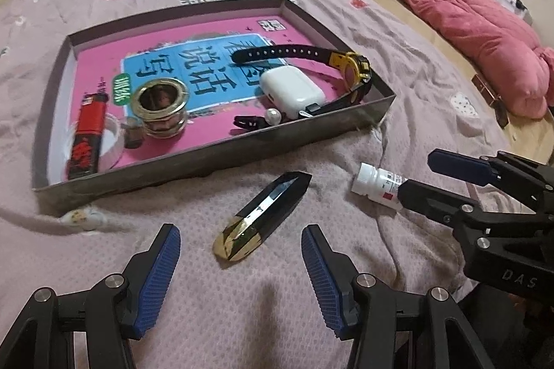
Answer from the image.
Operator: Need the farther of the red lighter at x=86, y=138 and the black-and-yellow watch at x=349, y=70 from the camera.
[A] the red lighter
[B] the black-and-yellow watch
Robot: [B]
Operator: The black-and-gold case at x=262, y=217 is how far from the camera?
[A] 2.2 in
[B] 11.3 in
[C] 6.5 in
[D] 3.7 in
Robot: [C]
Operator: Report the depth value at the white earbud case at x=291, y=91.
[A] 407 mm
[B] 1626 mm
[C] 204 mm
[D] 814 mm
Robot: [C]
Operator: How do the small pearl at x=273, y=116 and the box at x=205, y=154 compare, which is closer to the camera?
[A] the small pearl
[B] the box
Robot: [B]
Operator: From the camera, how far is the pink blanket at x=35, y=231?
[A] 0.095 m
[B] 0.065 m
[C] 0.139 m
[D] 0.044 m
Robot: [C]
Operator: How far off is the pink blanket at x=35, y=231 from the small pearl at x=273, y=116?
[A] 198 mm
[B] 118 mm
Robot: [A]
